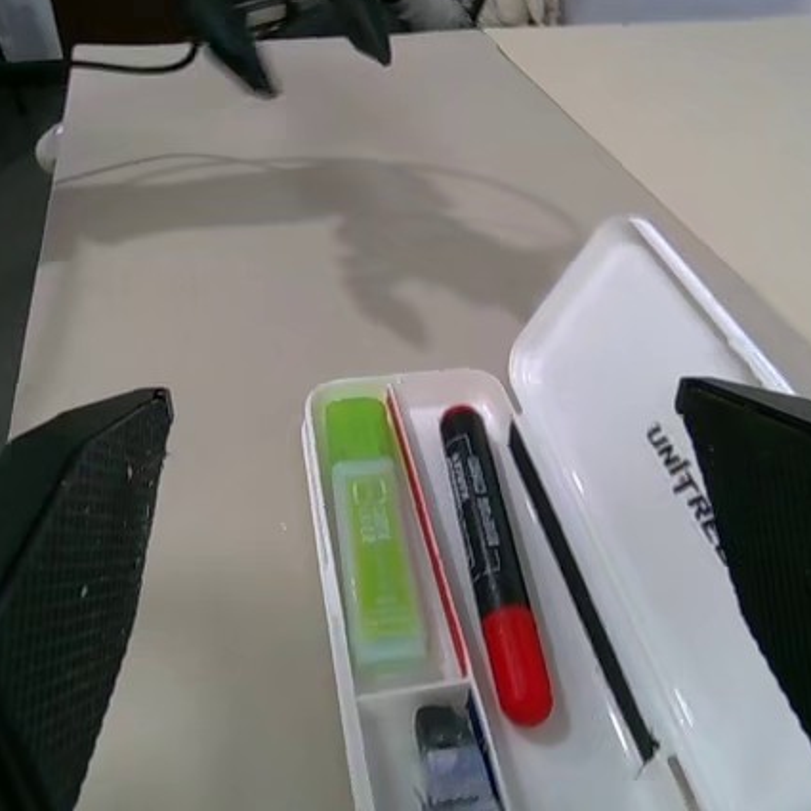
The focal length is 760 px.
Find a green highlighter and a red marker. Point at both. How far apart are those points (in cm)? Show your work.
Green highlighter: at (380, 582), depth: about 27.7 cm
Red marker: at (512, 634), depth: about 25.6 cm
Difference across the image: about 4.6 cm
Depth difference = 27.7 - 25.6 = 2.1 cm
Distance = sqrt(difference across the image^2 + depth difference^2) = sqrt(4.6^2 + 2.1^2) = 5.1 cm
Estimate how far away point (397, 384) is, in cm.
35.2
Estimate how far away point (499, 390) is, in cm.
35.2
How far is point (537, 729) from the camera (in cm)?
24.6
